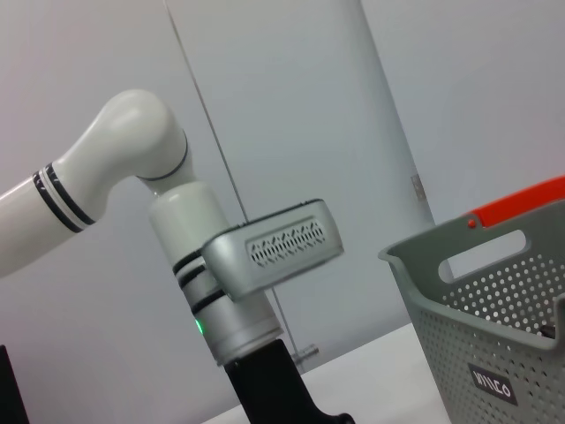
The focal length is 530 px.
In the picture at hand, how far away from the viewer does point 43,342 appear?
2.635ft

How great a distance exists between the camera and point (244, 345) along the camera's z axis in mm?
447

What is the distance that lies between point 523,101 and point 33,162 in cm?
72.1

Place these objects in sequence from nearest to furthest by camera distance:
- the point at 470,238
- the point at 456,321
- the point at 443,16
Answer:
1. the point at 456,321
2. the point at 470,238
3. the point at 443,16

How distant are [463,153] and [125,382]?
62.8 centimetres

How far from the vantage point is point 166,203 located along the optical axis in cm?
48.7

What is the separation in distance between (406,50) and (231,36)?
0.270 meters

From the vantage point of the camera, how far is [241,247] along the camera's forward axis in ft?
1.396

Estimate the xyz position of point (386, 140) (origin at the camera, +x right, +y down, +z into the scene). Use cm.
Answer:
(16.5, -12.4, 90.5)

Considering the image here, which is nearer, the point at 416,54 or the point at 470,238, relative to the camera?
the point at 470,238

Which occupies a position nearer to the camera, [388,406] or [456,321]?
[456,321]

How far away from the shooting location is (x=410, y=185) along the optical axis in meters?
0.919

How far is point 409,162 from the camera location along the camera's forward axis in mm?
911

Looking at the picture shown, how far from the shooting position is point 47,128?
0.793m

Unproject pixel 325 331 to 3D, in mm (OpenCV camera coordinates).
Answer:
(62, 198, 903)

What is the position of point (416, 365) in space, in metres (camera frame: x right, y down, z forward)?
(0.175, 0.206, 0.734)

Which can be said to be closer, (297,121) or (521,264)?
(521,264)

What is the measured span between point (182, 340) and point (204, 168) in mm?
274

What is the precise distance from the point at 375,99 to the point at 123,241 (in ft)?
1.534

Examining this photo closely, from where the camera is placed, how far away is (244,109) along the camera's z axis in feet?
2.797

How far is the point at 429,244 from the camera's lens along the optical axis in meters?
0.585

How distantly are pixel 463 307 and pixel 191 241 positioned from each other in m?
0.313

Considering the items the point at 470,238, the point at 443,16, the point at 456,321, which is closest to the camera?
the point at 456,321
